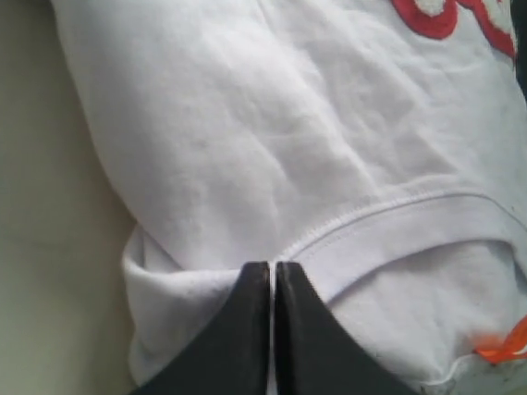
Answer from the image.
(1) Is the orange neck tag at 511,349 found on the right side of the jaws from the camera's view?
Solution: yes
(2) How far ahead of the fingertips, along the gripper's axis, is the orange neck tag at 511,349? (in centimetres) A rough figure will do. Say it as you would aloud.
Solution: two centimetres
